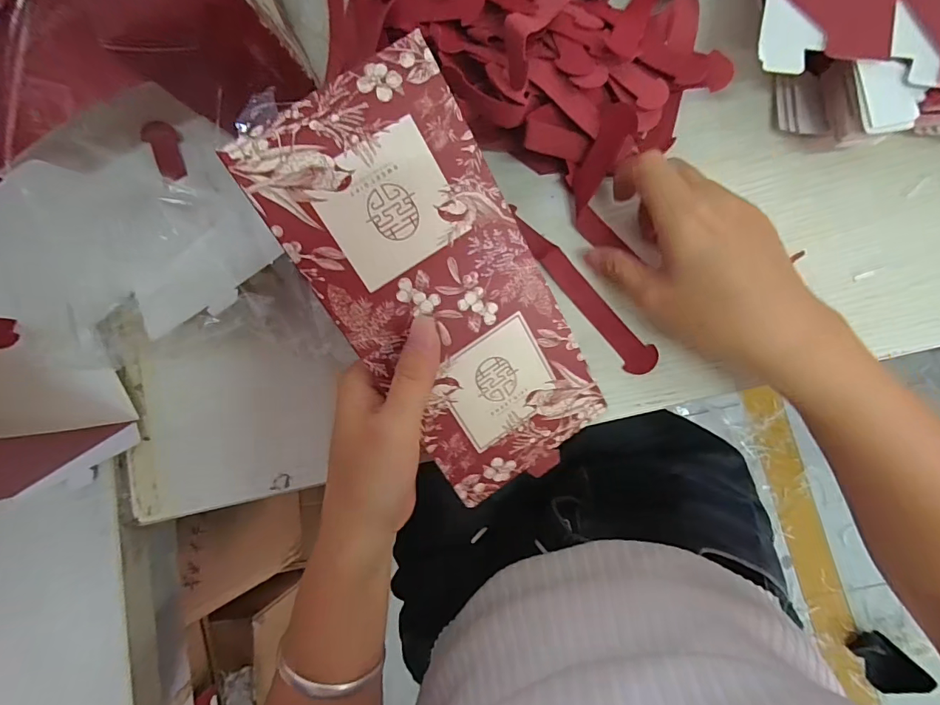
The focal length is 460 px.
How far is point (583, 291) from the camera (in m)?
0.279
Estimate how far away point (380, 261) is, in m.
0.226
